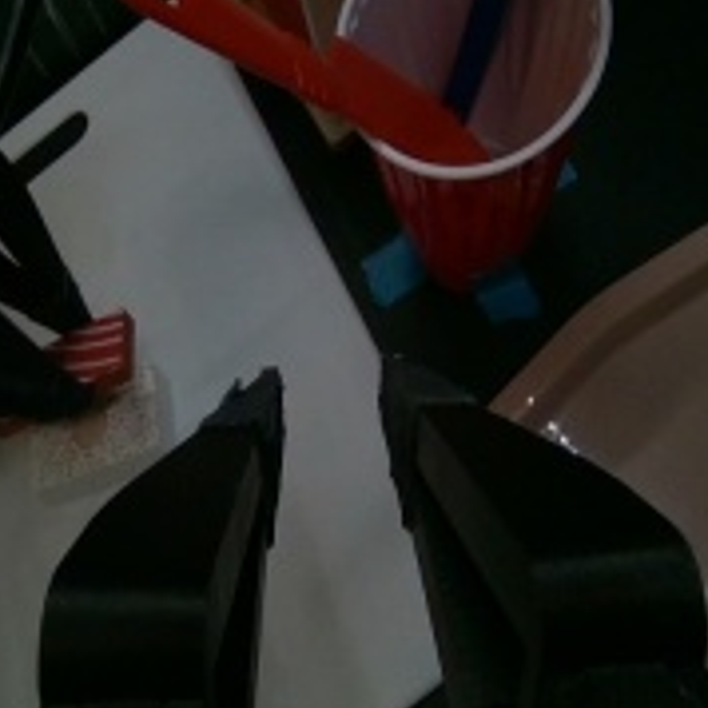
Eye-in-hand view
Find the depth of the tan tray near x=686, y=407. Report lengths in metres.
Answer:
0.284 m
Depth of the spot at pixel x=678, y=177 from the viewer (metres)?
Answer:
0.322 m
Depth ordering question: the spot at pixel x=666, y=491 in front of the spot at pixel x=411, y=304 relative to the camera? (Y/N)
Answer:
Y
Work out how far the tan tray near x=686, y=407 is from the spot at pixel x=531, y=284. Report lengths in metres.
Answer:
0.079 m
Range to the spot at pixel x=542, y=248 (metres)?
Answer:
0.323 m
depth of the spot at pixel x=638, y=375
Report lengths in metres.
Answer:
0.291 m
how far is it the spot at pixel x=666, y=491 to the spot at pixel x=566, y=367
Report lengths in metres.
Answer:
0.055 m
The spot at pixel x=531, y=284 is how far from the camera (metres)?
Answer:
0.318 m
